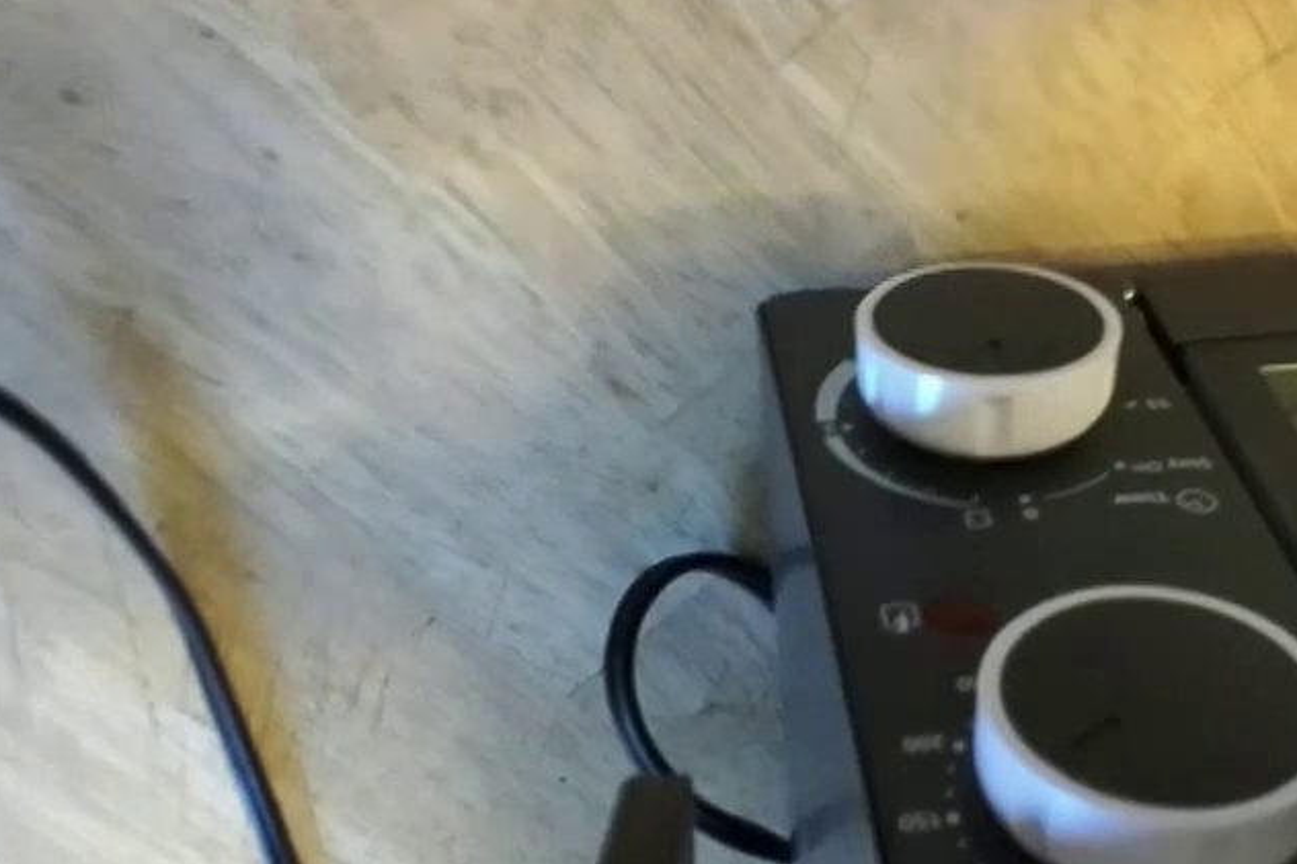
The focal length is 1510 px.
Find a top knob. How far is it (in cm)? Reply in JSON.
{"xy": [986, 339], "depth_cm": 24.0}
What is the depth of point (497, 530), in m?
0.330
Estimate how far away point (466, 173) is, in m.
0.286
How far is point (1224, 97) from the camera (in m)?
0.296
